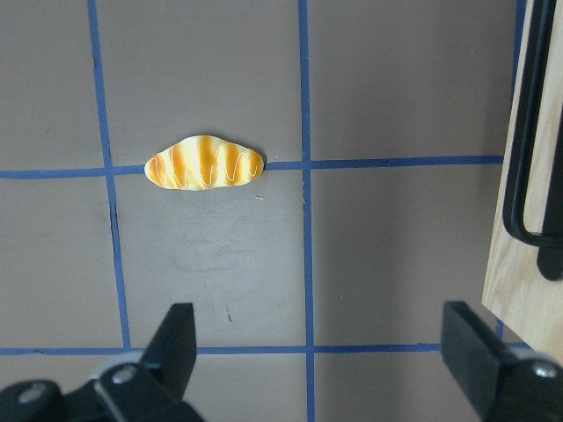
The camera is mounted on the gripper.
- Can you tell how far point 310,159 is from the camera? Round it. Spell it out.
- forty-nine centimetres
- Let me know the depth of point 544,70. Round it. Spell it out.
- twenty-four centimetres
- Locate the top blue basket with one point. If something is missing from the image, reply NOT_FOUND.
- NOT_FOUND
